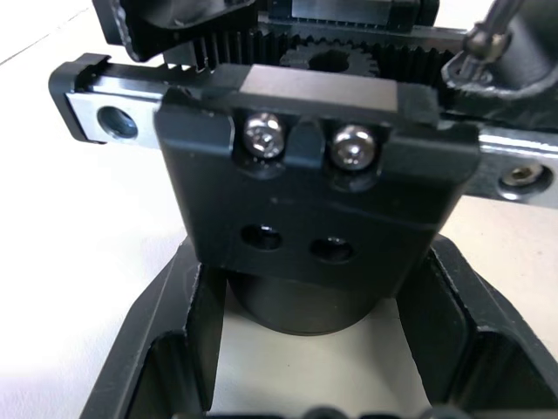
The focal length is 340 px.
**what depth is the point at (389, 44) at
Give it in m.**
0.061

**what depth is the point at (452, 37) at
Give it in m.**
0.063

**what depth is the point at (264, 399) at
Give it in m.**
0.078

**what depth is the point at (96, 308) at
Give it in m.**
0.090

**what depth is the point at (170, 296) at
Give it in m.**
0.063

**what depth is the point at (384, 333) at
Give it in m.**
0.087

